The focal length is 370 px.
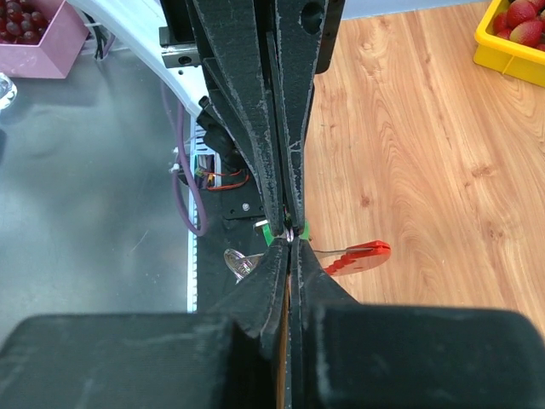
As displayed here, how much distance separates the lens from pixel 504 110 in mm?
523

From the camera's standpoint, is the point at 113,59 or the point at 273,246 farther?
the point at 113,59

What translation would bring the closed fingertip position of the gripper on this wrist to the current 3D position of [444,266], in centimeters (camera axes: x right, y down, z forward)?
(21.6, 6.1, 30.2)

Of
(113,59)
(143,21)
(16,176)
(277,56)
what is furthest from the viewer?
(113,59)

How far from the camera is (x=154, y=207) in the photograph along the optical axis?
1.756 ft

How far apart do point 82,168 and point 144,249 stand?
18.0 centimetres

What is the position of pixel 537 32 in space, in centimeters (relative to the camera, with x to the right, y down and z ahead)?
(37.6, -24.3, 49.4)

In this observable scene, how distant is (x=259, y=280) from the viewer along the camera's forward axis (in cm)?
9.8

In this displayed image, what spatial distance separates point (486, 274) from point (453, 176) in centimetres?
13.8

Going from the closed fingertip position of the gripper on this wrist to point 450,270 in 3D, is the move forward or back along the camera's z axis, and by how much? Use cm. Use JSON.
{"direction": "forward", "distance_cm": 29.8}

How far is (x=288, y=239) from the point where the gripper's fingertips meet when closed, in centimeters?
1.1

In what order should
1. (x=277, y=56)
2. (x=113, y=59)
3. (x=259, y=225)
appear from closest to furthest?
(x=277, y=56), (x=259, y=225), (x=113, y=59)

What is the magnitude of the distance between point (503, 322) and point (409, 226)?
1.550 ft

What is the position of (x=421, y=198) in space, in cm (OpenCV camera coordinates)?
(20.5, -0.9, 48.9)

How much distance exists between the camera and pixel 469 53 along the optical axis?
0.570 metres

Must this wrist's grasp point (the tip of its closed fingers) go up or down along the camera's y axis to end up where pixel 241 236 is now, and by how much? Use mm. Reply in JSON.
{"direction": "down", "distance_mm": 26}

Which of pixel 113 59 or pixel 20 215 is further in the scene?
pixel 113 59

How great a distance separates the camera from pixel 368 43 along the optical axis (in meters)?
0.605

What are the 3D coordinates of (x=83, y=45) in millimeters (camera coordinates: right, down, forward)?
(-345, -290, 677)

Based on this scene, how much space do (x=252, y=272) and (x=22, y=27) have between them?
741mm

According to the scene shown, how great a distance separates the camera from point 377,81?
0.573 m

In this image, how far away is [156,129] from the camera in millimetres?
589

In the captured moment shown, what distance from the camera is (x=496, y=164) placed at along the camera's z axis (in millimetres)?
493

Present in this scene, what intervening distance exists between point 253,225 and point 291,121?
14.96 inches

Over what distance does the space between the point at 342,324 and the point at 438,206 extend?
0.498 meters

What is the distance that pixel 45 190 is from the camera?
1.876 ft

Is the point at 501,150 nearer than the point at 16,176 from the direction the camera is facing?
Yes
